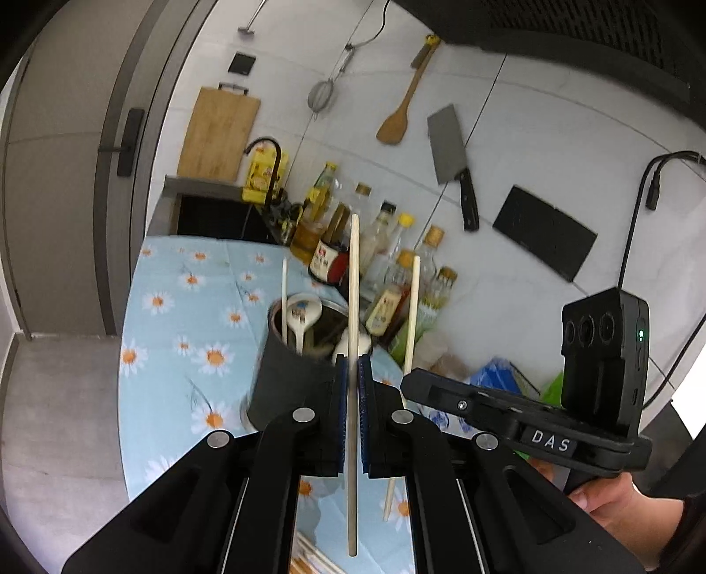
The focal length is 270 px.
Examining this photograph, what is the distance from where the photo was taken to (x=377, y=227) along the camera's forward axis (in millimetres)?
579

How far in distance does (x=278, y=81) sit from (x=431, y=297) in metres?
1.012

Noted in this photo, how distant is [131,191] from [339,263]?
94.3cm

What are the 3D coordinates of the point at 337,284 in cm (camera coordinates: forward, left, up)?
(67.7, 4.3, 2.7)

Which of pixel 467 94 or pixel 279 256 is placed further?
pixel 279 256

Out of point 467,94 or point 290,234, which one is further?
point 290,234

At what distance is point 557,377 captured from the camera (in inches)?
12.05

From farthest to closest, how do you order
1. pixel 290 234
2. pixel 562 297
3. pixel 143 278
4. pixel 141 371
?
pixel 290 234
pixel 143 278
pixel 562 297
pixel 141 371

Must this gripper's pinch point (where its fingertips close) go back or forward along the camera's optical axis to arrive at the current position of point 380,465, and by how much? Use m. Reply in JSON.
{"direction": "back", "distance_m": 0.066}

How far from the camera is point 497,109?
1.272ft

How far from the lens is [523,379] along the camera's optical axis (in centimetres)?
35.5

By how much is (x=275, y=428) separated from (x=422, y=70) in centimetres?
79.0

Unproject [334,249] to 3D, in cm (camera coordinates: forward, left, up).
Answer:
(62.9, 4.7, 10.7)

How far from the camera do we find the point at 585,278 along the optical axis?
30.0 centimetres

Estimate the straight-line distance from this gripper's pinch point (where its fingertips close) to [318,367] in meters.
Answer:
0.092

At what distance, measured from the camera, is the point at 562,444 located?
80 mm

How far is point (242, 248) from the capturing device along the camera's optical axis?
66.2 cm

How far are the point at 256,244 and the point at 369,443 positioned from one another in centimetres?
72.5

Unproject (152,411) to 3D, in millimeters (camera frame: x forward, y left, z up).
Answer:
(240, 244, -140)

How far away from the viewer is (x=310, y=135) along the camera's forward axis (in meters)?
0.969

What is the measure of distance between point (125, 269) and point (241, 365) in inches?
42.56

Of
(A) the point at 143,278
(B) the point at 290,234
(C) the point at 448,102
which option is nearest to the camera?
(A) the point at 143,278

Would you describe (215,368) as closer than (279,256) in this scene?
Yes

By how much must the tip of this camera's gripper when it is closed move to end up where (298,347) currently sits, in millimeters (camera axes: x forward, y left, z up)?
(163, 61, -22)

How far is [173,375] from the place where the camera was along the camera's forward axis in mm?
297

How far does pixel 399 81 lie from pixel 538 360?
0.760 metres

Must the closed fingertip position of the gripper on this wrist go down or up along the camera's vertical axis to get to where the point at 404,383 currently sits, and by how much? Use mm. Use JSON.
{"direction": "down", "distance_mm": 19}
